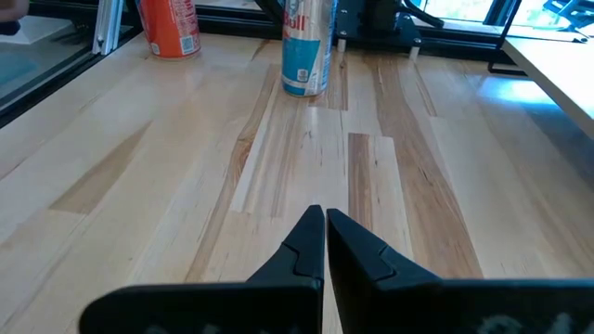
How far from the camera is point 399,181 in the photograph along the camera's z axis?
0.832ft

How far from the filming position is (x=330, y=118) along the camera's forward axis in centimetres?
31.6

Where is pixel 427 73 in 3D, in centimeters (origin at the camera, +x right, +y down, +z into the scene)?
(17.1, -12.9, 41.0)

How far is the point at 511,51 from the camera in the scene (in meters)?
0.383

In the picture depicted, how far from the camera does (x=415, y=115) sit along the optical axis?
1.080ft

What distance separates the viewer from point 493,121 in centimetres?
33.1

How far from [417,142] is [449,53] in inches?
9.47

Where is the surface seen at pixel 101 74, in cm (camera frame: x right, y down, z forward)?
(-23.8, -11.0, 35.3)

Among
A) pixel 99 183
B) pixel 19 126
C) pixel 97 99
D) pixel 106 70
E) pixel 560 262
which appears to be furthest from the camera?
pixel 106 70

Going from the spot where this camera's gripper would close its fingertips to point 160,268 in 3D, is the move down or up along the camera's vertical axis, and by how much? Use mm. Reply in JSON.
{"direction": "down", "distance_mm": 44}

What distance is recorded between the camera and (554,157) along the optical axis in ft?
0.951

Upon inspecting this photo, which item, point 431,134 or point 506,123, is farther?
point 506,123

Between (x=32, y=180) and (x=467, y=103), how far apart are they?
432mm

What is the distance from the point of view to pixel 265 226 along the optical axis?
8.33 inches

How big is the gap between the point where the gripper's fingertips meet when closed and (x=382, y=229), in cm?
12.0

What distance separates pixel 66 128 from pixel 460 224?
352mm

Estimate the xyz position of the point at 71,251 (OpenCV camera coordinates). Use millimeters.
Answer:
(-147, 53, 188)

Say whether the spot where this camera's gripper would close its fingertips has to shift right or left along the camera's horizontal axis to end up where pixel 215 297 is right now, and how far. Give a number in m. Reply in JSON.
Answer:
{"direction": "left", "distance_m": 0.020}

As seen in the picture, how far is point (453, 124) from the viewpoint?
1.055ft

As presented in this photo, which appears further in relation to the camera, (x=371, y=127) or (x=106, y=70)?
(x=106, y=70)

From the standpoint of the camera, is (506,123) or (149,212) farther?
(506,123)

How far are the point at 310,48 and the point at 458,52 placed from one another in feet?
0.902

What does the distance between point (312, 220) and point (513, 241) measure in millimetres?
199

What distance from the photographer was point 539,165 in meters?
0.280

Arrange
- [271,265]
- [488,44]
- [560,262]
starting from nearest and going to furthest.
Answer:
[271,265]
[560,262]
[488,44]

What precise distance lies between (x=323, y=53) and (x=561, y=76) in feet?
0.849

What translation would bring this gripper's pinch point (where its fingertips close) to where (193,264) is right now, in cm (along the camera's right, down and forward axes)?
(-7.9, 4.2, 7.8)
